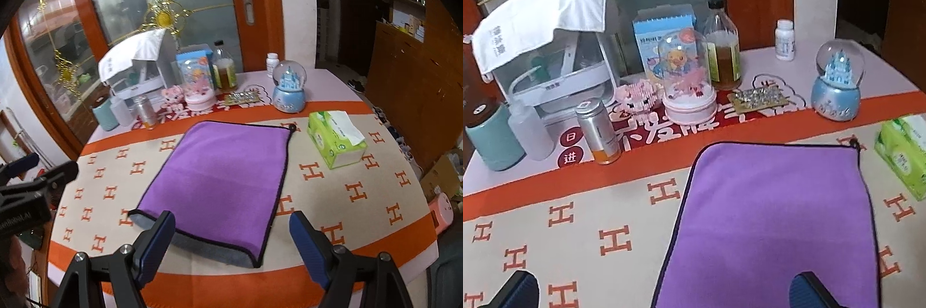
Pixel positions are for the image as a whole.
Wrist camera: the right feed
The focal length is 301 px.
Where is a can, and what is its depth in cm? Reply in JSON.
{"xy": [599, 132], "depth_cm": 49.3}
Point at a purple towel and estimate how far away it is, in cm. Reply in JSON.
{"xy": [770, 230], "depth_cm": 38.9}
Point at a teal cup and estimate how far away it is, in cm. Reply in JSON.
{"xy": [492, 137], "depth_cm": 53.6}
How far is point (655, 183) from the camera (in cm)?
48.9
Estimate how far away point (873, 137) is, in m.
0.460
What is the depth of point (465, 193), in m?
0.582
